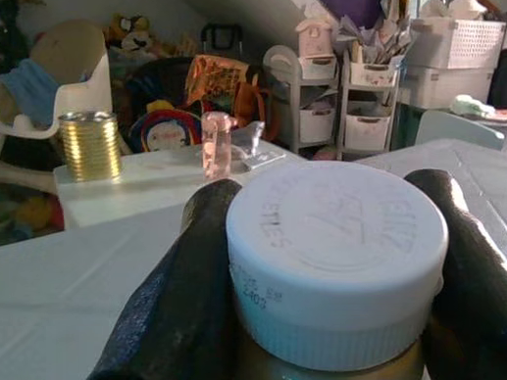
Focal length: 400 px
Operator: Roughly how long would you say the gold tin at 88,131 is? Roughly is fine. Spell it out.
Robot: One hundred seventy-three millimetres.
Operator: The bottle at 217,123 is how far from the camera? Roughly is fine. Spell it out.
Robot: One thousand sixty-six millimetres.
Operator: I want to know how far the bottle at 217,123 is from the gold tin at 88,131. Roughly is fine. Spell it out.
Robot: Three hundred fifteen millimetres.
